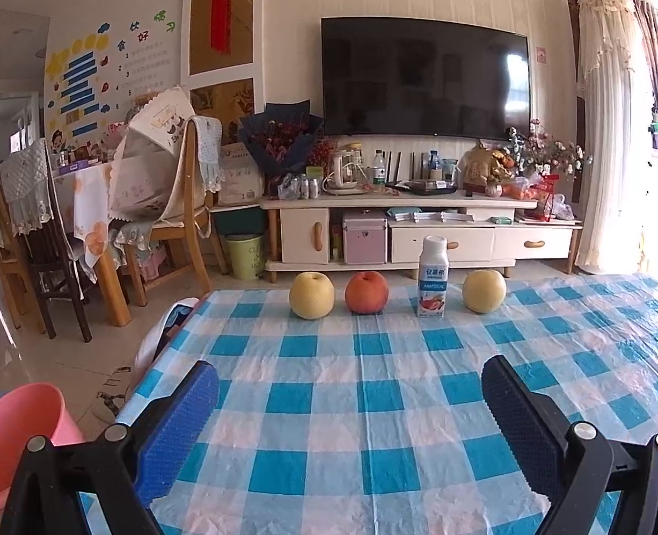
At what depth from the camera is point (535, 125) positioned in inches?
62.07

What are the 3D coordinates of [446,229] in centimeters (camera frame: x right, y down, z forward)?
(59.2, -19.3, 158.7)

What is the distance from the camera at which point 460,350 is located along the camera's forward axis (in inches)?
17.86

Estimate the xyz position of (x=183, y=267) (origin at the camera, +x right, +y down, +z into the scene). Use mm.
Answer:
(-933, 0, 1971)

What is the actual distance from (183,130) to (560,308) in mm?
1551

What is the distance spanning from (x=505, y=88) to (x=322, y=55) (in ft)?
3.496

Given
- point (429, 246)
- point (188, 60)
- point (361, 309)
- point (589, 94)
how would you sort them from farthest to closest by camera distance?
point (188, 60)
point (589, 94)
point (361, 309)
point (429, 246)

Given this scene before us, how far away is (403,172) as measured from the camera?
1821 millimetres

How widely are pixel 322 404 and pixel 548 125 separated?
2117mm

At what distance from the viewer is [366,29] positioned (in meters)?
1.452

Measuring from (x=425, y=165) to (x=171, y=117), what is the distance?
54.51 inches

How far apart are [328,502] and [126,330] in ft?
4.884

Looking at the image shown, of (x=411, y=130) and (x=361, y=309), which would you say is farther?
(x=411, y=130)

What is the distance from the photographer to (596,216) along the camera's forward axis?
1.423 meters

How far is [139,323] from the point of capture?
1432 millimetres

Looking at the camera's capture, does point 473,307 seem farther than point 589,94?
No

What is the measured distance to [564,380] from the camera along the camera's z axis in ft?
1.154

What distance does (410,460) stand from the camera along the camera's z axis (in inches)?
11.38

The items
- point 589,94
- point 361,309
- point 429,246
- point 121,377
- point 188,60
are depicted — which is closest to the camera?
point 429,246

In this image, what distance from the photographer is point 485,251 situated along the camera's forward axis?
161.6 cm

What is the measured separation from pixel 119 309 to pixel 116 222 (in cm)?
44.1

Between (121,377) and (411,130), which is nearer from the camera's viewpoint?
(121,377)

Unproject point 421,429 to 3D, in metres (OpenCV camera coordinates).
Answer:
(0.101, 0.182, 0.327)
